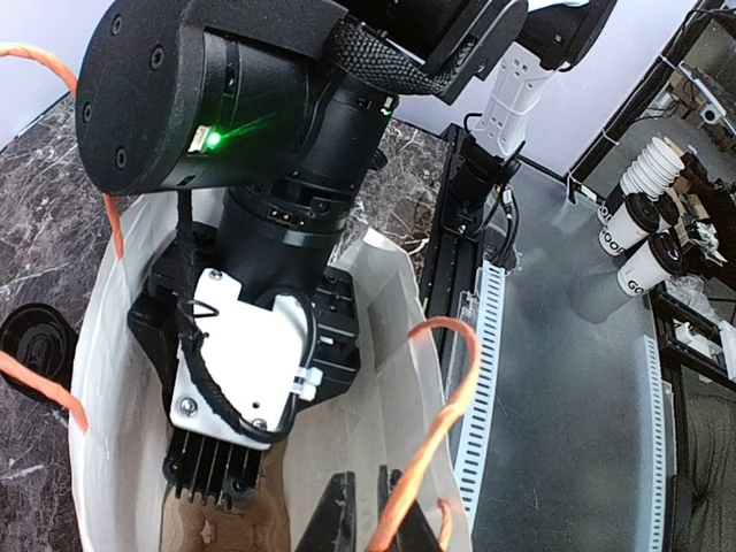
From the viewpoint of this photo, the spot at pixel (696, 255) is 2.15 meters away.
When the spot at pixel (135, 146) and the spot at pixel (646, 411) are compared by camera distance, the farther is the spot at pixel (646, 411).
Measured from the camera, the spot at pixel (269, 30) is 0.09 meters away.
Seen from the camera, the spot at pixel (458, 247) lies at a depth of 0.57 meters.
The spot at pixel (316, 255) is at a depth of 0.17 meters.
